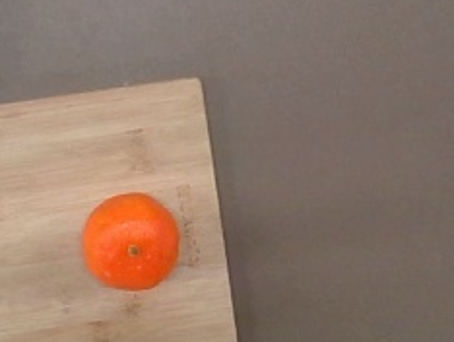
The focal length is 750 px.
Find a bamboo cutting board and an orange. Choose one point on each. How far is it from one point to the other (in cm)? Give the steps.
Bamboo cutting board: at (14, 173), depth ≈ 60.0 cm
Orange: at (130, 241), depth ≈ 54.9 cm
Difference across the image ≈ 10.5 cm
Depth difference = 60.0 - 54.9 = 5.1 cm
Total distance = sqrt(difference across the image^2 + depth difference^2) = sqrt(10.5^2 + 5.1^2) = 11.7 cm
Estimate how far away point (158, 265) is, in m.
0.555
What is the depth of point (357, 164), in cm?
62.1
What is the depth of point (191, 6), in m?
0.608
